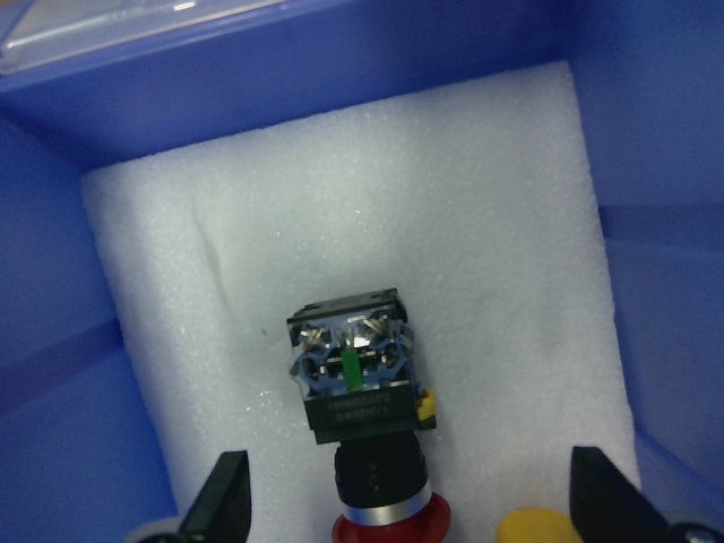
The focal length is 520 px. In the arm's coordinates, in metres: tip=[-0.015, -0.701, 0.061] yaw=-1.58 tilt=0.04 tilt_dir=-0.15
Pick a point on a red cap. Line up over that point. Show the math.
Red cap: pixel (428, 526)
Spot straight below the gripper: (405, 461)
Offset right in the picture ≈ 0.007 m
Offset up in the picture ≈ -0.021 m
Picture right, in the arm's axes = (cos(yaw), sin(yaw)) = (cos(-1.58), sin(-1.58)) = (-0.009, -1.000)
Picture up, in the arm's axes = (-sin(yaw), cos(yaw)) = (1.000, -0.009)
Move = offset right × picture right + offset up × picture up = 0.007 × (-0.009, -1.000) + (-0.021) × (1.000, -0.009) = (-0.021, -0.007) m
New position = tip + move = (-0.015, -0.701) + (-0.021, -0.007) = (-0.036, -0.708) m
Distance to move = √((-0.021)² + (-0.007)²) = 0.022 m
Lined up before moving (within 0.02 m)? 0.022 ≥ 0.02, so no
